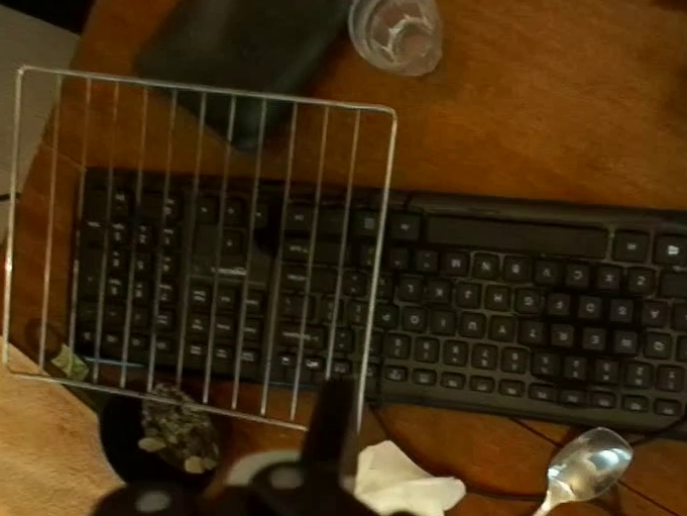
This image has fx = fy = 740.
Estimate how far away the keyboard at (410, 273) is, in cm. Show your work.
Actual size ≈ 13.8 cm
Edges: (396, 402), (420, 191)
Size in pixels = √((420 − 396)² + (402 − 191)²) = 212 px
Distance = focal length × actual size / size in pixels = 740 × 13.8 / 212 = 48.2 cm
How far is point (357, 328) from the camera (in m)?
0.49
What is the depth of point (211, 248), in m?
0.51
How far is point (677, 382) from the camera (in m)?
0.44
